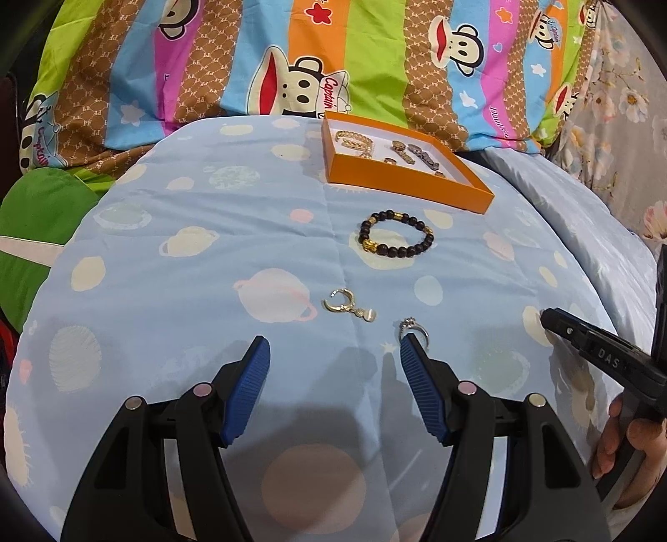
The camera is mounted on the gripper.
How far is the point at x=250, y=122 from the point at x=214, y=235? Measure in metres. 0.280
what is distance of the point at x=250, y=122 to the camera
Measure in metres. 0.351
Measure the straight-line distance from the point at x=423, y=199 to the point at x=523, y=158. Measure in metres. 0.543
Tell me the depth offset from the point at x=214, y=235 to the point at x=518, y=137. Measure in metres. 0.389
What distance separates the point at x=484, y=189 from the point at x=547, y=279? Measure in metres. 0.143
